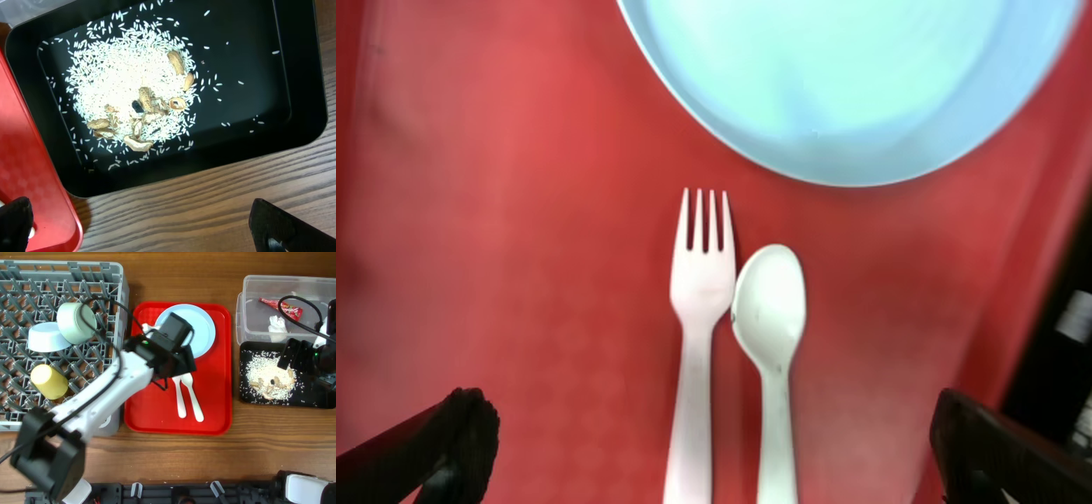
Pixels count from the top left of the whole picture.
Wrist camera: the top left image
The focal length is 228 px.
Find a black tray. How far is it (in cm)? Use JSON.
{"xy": [283, 91], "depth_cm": 23.6}
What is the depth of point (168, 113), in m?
0.251
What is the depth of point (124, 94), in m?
0.250
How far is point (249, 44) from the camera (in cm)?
22.7
